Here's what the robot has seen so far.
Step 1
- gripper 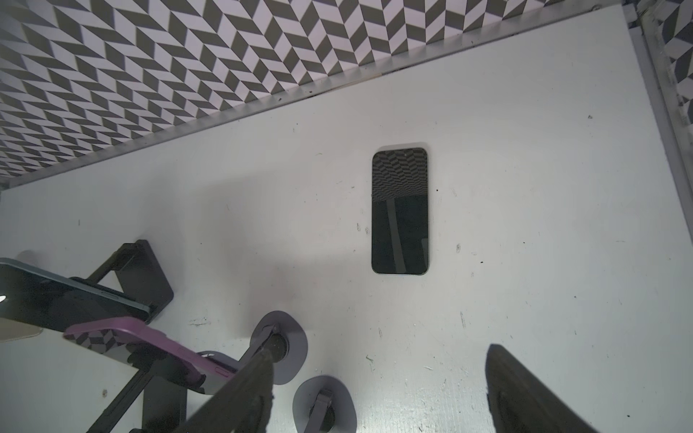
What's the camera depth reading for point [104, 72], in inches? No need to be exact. ~12 in
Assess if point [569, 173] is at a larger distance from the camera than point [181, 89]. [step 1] no
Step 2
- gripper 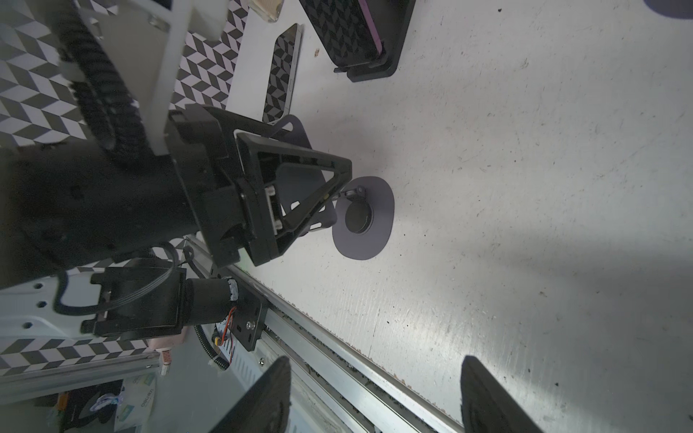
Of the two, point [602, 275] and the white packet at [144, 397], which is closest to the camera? point [602, 275]
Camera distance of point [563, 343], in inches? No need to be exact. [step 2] ~6 in
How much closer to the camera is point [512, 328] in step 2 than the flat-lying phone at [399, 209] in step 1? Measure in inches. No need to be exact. 5 in
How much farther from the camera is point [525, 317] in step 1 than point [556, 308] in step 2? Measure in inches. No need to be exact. 4 in
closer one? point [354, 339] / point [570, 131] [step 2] point [570, 131]
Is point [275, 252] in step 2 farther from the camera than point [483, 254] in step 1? no
